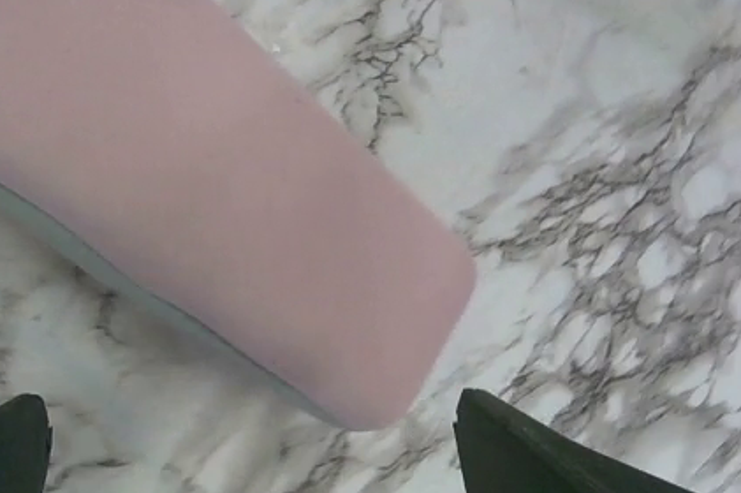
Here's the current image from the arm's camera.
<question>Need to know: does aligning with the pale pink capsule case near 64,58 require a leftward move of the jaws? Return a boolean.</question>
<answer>True</answer>
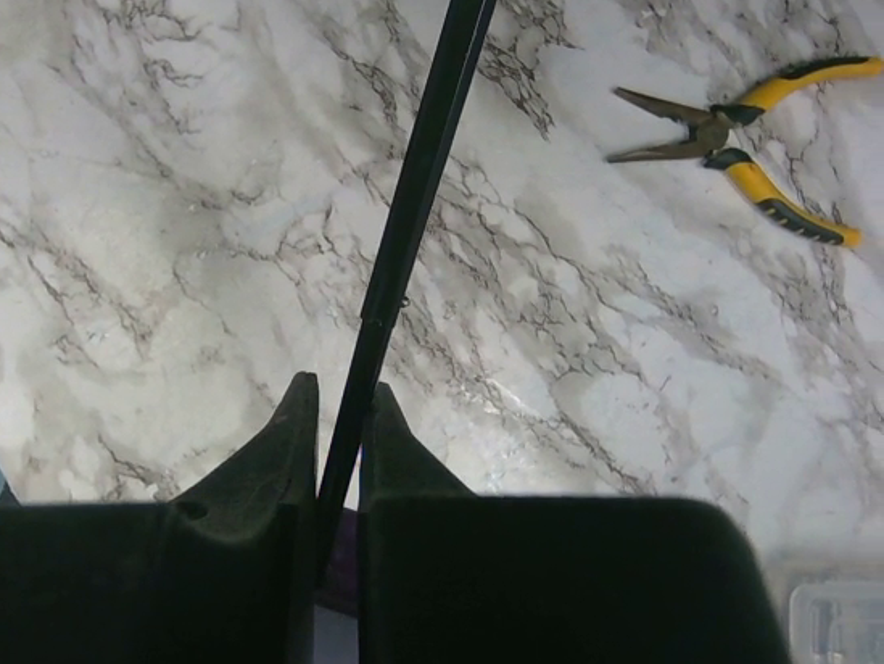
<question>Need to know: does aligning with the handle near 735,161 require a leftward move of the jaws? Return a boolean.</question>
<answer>False</answer>
